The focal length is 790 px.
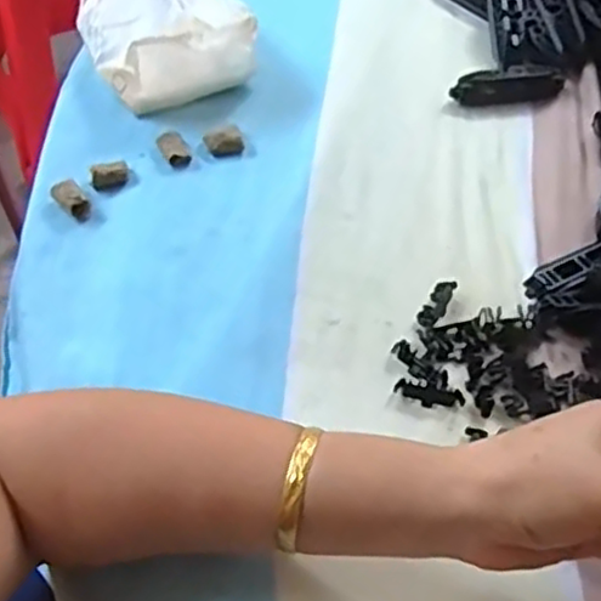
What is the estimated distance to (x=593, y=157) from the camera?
55.7 centimetres

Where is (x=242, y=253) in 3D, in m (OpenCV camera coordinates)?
(-0.035, -0.028, 0.478)

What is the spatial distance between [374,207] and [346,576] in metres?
0.244

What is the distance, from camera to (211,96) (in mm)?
566

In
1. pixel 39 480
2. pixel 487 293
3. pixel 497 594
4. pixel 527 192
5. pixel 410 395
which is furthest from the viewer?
pixel 527 192

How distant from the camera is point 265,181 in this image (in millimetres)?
520

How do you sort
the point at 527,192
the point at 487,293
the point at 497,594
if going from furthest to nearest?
the point at 527,192, the point at 487,293, the point at 497,594

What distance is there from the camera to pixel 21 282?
1.538 ft

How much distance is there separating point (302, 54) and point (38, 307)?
0.283 meters

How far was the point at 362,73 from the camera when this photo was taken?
0.590 metres

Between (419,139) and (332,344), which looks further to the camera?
(419,139)

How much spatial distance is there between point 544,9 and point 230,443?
457 millimetres

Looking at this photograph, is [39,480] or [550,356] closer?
[39,480]

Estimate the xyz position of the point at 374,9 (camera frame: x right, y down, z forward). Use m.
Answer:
(0.055, -0.221, 0.643)

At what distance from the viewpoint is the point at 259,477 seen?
1.030 feet

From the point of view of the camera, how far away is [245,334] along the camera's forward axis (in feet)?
1.440

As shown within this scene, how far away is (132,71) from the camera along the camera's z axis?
54.0 centimetres

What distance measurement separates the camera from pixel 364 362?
43.7 cm

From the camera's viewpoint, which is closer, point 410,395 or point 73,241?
point 410,395

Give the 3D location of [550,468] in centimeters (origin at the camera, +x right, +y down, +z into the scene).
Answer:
(9.2, 6.2, 29.6)

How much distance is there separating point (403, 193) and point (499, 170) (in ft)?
0.224

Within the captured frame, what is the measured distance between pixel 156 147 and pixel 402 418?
0.248m

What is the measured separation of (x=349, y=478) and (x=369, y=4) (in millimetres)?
448
